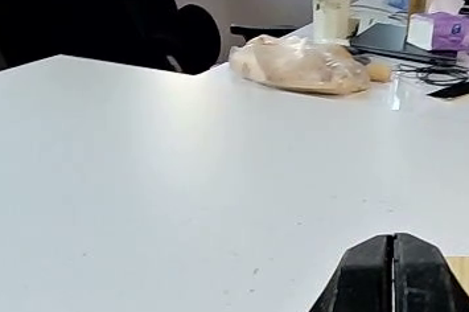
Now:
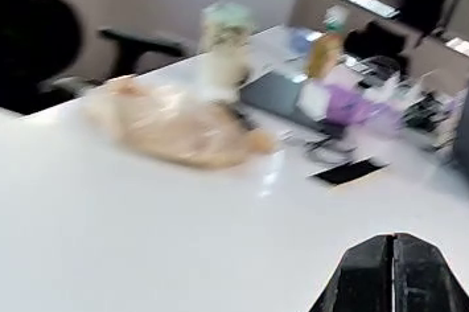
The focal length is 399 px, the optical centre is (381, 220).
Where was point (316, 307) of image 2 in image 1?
on the gripper
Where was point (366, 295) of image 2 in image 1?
on the gripper
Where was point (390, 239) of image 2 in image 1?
on the gripper
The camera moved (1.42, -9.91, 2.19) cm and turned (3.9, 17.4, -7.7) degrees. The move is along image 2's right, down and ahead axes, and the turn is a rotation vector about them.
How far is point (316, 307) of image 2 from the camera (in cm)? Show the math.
Same point in image 1: it moves with the camera, so can't triangulate
Estimated depth ≈ 7.0 cm
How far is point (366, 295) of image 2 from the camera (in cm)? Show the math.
Same point in image 1: it moves with the camera, so can't triangulate
Estimated depth ≈ 6.9 cm
